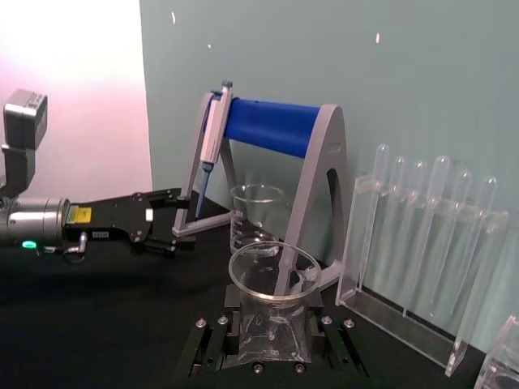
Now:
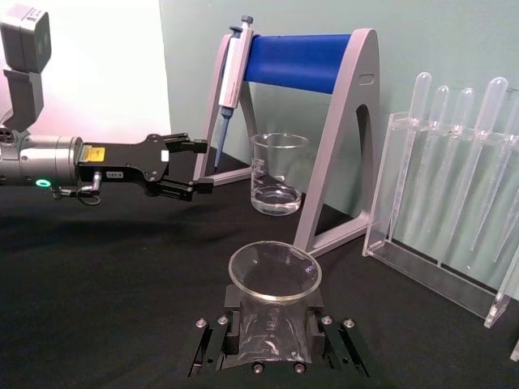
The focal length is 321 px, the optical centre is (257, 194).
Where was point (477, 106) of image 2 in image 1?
[428, 177]
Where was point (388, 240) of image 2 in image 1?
[359, 289]
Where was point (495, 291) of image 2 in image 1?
[454, 338]
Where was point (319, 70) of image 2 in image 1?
[293, 136]
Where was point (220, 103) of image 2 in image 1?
[202, 158]
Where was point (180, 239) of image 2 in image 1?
[161, 291]
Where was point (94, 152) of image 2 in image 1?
[81, 213]
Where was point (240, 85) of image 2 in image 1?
[220, 142]
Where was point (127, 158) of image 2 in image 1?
[112, 217]
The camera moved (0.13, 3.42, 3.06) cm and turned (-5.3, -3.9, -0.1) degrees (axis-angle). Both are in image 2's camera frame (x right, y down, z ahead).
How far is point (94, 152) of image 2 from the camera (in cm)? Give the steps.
In image 1: (81, 213)
Lens distortion: small
Corrected for the turn = (81, 213) rotated by (5.3, 3.9, 0.1) degrees = (109, 183)
Shift in y = 183 - 152 = 31 px
Pixels from centre = 183 - 194 = -11 px
Depth = (focal length * move down - pixels from centre * move ahead) / shift = (321 * 3.42 - (-11) * 3.06) / 31 = (1097.82 - (-33.66)) / 31 = 1131.48 / 31 = 36.5 cm
